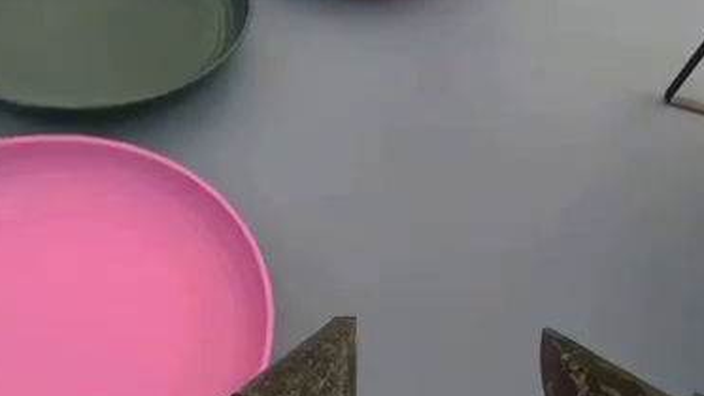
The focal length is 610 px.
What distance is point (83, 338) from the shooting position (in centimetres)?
27.4

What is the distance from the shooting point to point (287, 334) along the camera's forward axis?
0.29m

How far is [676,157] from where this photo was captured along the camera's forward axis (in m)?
0.42

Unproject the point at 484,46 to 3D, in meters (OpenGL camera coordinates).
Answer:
(0.098, 0.111, -0.451)

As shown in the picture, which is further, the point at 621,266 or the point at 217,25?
the point at 217,25

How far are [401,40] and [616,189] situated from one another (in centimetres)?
18.0

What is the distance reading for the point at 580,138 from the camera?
0.41m

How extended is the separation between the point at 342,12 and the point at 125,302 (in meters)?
0.26

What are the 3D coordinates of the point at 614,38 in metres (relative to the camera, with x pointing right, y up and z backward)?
(0.212, 0.128, -0.488)

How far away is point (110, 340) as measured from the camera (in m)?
0.28

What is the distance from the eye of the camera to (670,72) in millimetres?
476

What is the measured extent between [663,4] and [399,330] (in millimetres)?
413

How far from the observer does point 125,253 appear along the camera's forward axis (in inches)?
11.86

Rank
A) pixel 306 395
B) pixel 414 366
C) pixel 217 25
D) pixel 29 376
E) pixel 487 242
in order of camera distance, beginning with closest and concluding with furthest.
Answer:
pixel 306 395, pixel 29 376, pixel 414 366, pixel 487 242, pixel 217 25

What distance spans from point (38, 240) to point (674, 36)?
0.49m

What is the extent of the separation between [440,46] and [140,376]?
300 mm

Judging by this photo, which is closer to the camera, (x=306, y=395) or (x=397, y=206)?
(x=306, y=395)

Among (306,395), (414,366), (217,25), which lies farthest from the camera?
(217,25)

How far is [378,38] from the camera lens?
0.43 m

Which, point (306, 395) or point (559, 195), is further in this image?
point (559, 195)

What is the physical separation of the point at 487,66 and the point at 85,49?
26.4cm

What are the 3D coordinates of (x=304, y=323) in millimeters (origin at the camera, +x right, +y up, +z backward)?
(-23, -62, -300)

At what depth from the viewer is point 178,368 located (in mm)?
271
